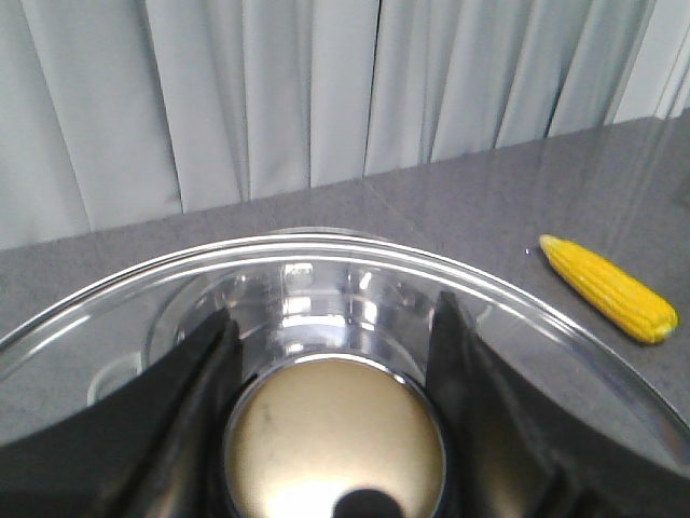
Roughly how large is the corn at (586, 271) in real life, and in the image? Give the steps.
Actual span ~ 18.2 cm
Edges: (540, 237), (668, 333)
Span in the image = sqrt((668 - 540)**2 + (333 - 237)**2) = 160 px
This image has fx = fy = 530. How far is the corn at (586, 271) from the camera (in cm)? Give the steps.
Distance from the camera = focal length * actual span / span in the image = 530 * 18.2 / 160 = 60.3 cm
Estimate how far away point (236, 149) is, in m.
0.712
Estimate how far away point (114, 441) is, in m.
0.071
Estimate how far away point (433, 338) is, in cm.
12.3
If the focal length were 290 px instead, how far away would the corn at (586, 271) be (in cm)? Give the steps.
Distance from the camera = focal length * actual span / span in the image = 290 * 18.2 / 160 = 33.0 cm
